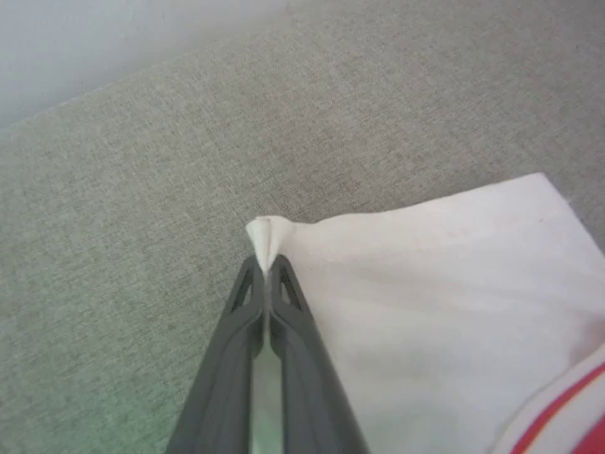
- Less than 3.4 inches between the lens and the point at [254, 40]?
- nope
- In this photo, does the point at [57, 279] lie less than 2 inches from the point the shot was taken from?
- nope
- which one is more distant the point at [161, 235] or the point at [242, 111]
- the point at [242, 111]
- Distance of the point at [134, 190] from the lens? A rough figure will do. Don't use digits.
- five inches
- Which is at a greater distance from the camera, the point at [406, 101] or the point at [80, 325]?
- the point at [406, 101]
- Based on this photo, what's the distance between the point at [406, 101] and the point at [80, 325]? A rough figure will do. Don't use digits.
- seven inches
